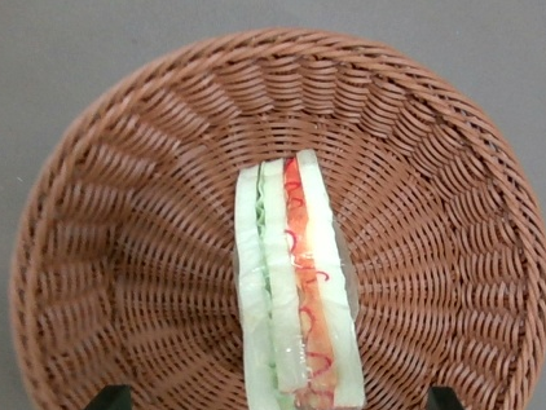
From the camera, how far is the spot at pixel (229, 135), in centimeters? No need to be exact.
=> ~31 centimeters.
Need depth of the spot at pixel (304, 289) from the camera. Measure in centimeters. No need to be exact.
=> ~22 centimeters.
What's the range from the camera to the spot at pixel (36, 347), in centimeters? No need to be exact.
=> ~27 centimeters.
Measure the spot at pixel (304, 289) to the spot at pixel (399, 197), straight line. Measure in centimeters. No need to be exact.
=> ~11 centimeters.
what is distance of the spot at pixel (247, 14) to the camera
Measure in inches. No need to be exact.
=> ~13 inches.
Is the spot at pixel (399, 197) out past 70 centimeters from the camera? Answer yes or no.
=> No.
